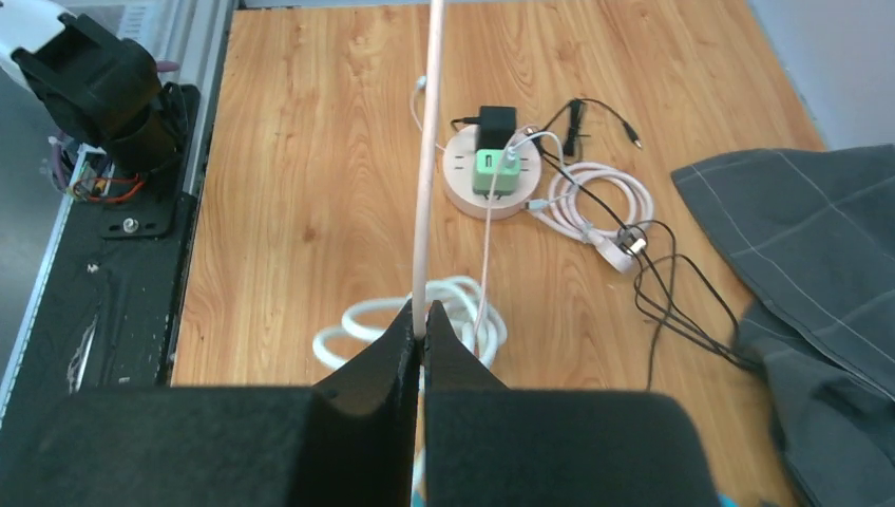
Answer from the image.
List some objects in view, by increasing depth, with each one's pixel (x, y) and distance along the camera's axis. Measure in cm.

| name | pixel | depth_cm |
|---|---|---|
| black power adapter | [496, 125] | 41.8 |
| green charger | [488, 161] | 42.7 |
| black cable | [670, 316] | 43.0 |
| dark gray cloth | [812, 235] | 44.8 |
| round white power strip | [458, 157] | 47.1 |
| black cable | [576, 108] | 53.1 |

